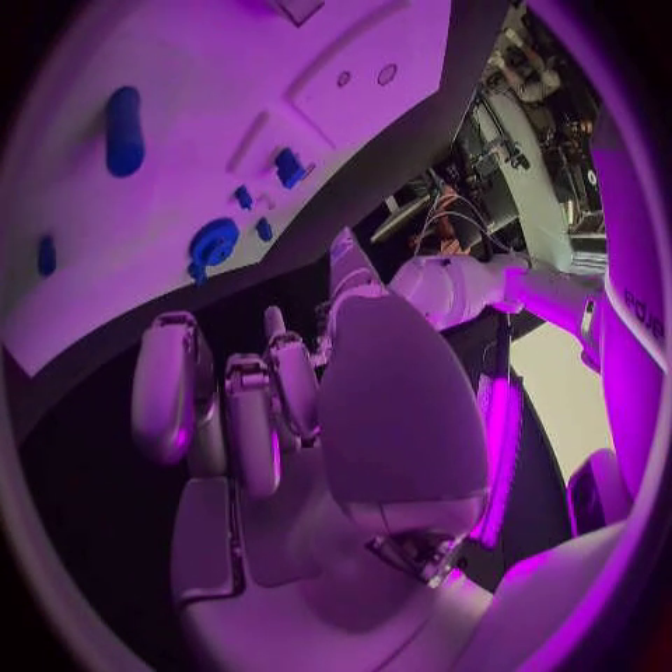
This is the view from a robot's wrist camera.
[request] Does pixel (291, 252) lie farther from the camera than pixel (289, 140)?
[reply] Yes
[request] Under 17 centimetres from the camera, pixel (373, 191)?
[reply] No
[request] the camera and pixel (315, 175) less than 10 centimetres apart?
[reply] No
[request] Tell me the distance from the viewpoint to pixel (413, 165).
[reply] Pixel (413, 165) has a depth from the camera of 38.9 centimetres.
[request] Could you check which is nearer to the camera, pixel (241, 276) or pixel (451, 339)?
[reply] Of pixel (241, 276) and pixel (451, 339), the shallower in depth is pixel (241, 276).
[request] Estimate the true distance between pixel (291, 252) and pixel (373, 191).
[reply] The real-world distance between pixel (291, 252) and pixel (373, 191) is approximately 24.4 centimetres.
[request] distance from pixel (241, 276) to pixel (451, 339)?
[reply] Straight-line distance, pixel (241, 276) to pixel (451, 339): 271.6 centimetres.
